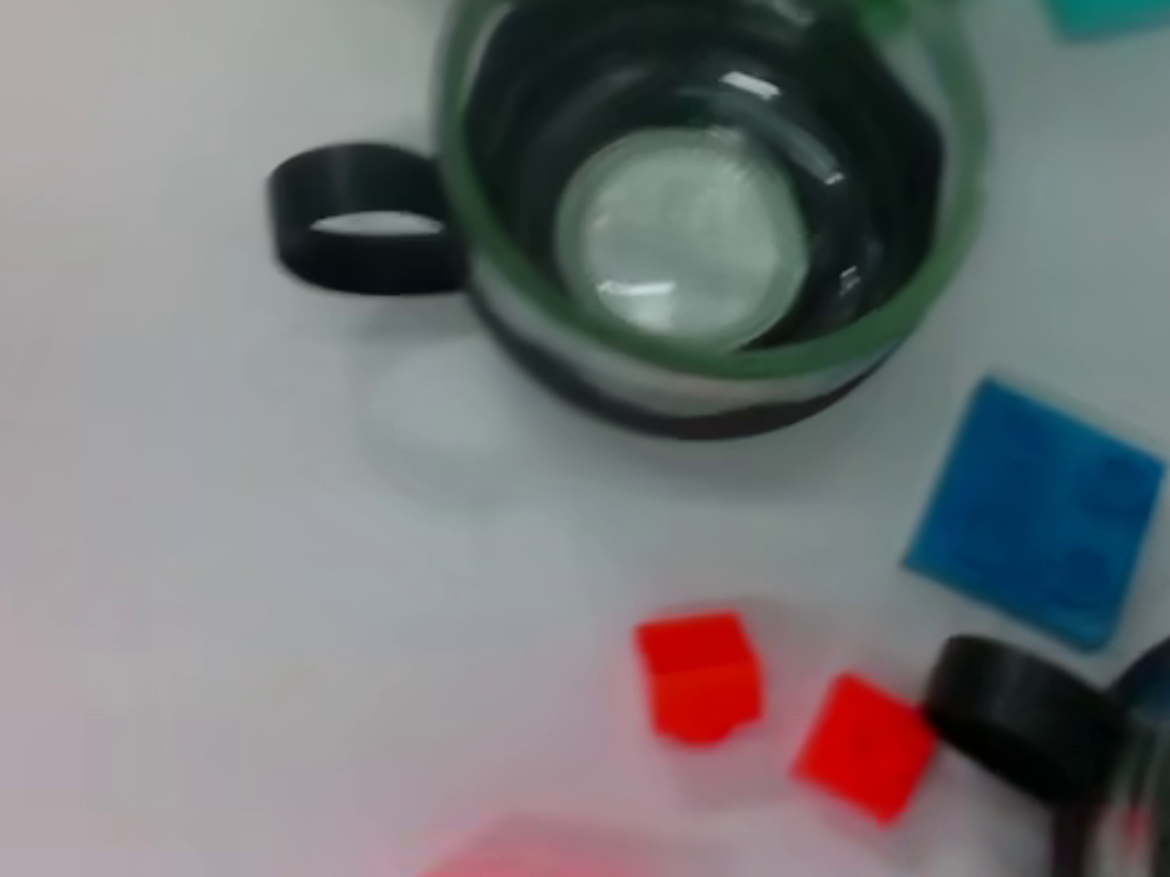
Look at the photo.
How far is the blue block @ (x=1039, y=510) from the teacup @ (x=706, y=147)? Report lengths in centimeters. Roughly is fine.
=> approx. 8 centimeters
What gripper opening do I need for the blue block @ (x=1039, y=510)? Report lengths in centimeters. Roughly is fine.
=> approx. 3 centimeters
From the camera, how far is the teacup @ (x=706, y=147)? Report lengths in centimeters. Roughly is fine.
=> approx. 25 centimeters
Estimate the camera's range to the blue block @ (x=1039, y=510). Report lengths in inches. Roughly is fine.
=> approx. 9 inches
